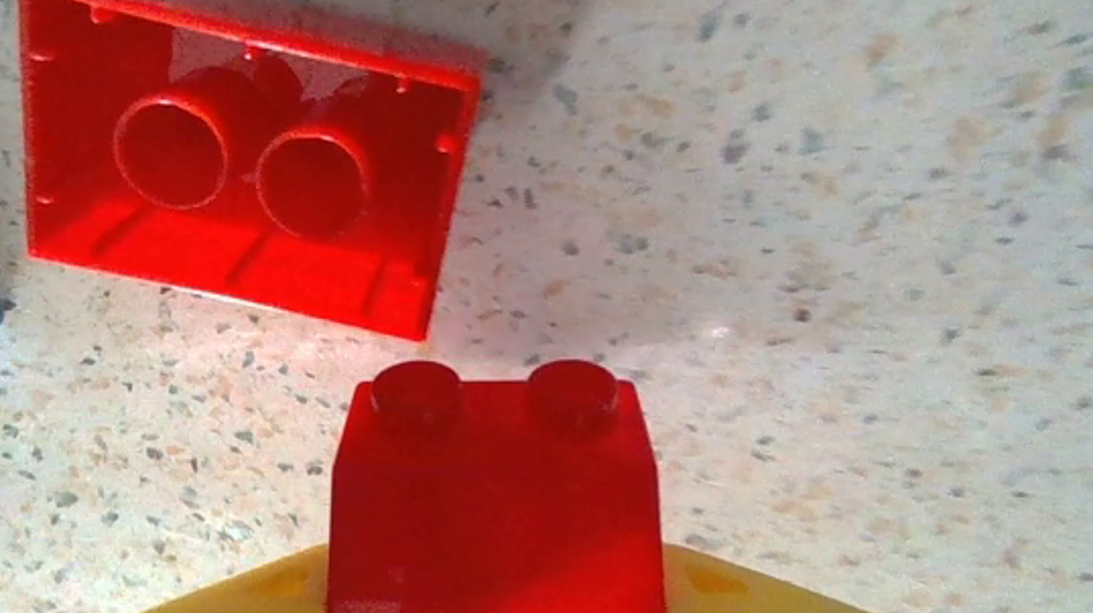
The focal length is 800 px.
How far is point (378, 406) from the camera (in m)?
0.08
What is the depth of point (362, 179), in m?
0.09
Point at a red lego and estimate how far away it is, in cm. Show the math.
Position in the image: (236, 145)
Edges: (24, 99), (455, 193)
Size in pixels = sqrt((455 - 24)^2 + (193 - 99)^2) = 441 px
True size: about 4.7 cm
Depth = focal length * true size / size in pixels = 800 * 4.7 / 441 = 8.5 cm
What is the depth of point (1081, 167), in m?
0.10
